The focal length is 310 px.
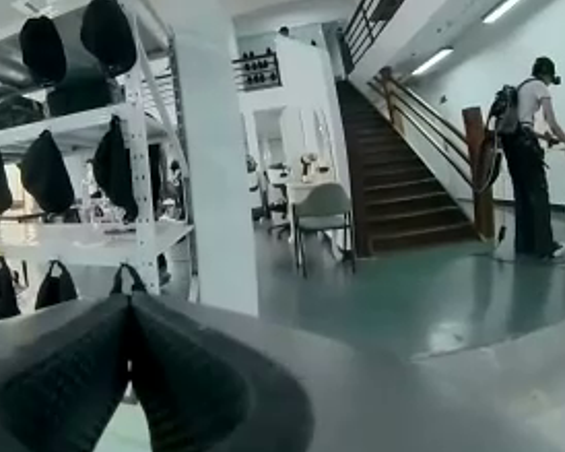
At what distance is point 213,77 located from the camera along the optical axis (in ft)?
3.79

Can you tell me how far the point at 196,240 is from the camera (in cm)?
124.2

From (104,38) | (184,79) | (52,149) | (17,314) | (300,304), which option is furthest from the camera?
(300,304)

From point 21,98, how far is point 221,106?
90.0cm

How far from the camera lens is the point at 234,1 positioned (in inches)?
197.79

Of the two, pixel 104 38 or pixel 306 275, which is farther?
pixel 306 275

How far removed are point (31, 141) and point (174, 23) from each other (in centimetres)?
79.6

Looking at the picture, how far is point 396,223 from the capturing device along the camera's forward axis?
3.42m

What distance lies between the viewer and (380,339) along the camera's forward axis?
6.025ft

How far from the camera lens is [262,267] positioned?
313.3 cm

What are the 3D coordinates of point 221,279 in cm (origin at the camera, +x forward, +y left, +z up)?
(128.6, 23.2, -21.9)

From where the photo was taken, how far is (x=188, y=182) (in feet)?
4.03

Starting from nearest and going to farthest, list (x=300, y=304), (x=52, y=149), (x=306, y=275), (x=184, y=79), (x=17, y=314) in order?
(x=52, y=149), (x=17, y=314), (x=184, y=79), (x=300, y=304), (x=306, y=275)

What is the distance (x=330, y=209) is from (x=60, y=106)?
2138 mm

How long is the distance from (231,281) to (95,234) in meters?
0.57

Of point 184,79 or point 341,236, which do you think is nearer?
point 184,79

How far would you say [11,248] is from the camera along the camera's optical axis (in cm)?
76.5

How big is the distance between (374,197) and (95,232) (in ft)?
10.11

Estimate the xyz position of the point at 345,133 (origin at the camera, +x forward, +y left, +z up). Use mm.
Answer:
(3162, -644, 867)

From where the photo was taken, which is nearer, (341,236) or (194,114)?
(194,114)

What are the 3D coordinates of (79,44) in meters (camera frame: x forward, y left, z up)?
(0.831, 0.693, 0.658)

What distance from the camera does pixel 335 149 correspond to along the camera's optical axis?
9.917ft

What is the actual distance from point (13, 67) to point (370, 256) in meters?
3.16
